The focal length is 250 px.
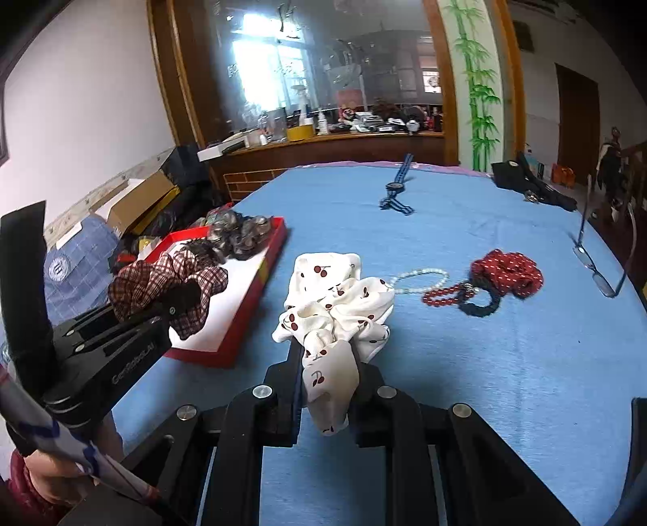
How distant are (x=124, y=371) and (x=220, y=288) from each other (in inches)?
4.70

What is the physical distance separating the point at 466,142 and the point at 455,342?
91.5 cm

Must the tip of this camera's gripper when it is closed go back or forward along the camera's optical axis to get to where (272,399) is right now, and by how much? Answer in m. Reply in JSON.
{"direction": "back", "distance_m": 0.058}

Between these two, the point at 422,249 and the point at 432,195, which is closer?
the point at 422,249

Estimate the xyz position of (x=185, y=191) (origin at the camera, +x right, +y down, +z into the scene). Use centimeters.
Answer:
(-69.3, -46.1, 110.2)

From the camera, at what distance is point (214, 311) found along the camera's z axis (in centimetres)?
29.1

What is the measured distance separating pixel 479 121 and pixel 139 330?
109.4 cm

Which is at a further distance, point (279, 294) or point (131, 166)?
point (131, 166)

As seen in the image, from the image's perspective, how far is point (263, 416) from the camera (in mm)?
68

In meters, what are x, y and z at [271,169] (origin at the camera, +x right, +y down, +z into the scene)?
(-0.208, -0.488, 1.011)

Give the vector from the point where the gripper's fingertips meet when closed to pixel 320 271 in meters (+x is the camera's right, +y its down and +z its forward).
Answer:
(0.000, -0.041, 0.006)

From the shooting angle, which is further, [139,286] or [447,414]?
[139,286]

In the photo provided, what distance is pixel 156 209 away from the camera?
0.971 metres

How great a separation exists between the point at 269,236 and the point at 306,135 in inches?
26.44

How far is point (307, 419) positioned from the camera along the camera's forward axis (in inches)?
6.98

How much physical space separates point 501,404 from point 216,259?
0.402m

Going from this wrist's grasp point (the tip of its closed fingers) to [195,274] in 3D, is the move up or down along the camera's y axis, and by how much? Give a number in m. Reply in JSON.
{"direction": "up", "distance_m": 0.040}

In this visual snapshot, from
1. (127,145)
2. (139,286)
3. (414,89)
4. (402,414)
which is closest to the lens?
(402,414)

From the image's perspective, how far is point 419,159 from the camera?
74.4 centimetres

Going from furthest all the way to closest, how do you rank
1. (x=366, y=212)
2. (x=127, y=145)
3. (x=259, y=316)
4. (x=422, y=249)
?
(x=127, y=145)
(x=366, y=212)
(x=422, y=249)
(x=259, y=316)

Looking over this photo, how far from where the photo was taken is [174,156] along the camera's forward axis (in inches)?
45.43

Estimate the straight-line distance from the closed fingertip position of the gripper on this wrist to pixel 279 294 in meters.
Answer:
0.182

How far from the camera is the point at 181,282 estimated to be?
16.8 cm

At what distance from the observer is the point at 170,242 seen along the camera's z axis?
0.454 metres

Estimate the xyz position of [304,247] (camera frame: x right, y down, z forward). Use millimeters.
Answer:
(-23, -49, 379)

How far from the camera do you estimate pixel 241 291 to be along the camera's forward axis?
311 mm

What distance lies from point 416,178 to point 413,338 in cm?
48.5
